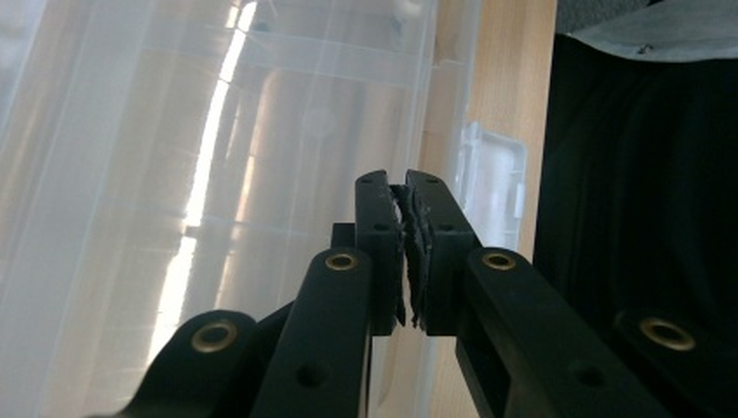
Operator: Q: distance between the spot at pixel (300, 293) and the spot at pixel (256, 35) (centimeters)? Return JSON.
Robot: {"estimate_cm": 22.0}
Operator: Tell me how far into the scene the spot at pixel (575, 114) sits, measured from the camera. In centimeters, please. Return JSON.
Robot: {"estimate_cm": 34.0}
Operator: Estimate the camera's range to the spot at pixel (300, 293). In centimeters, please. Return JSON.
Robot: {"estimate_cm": 6.9}
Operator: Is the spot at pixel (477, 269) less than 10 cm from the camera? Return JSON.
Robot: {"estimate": true}
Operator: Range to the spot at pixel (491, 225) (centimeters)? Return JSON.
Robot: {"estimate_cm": 21.6}
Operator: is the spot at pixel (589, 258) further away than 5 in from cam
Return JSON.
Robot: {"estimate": true}
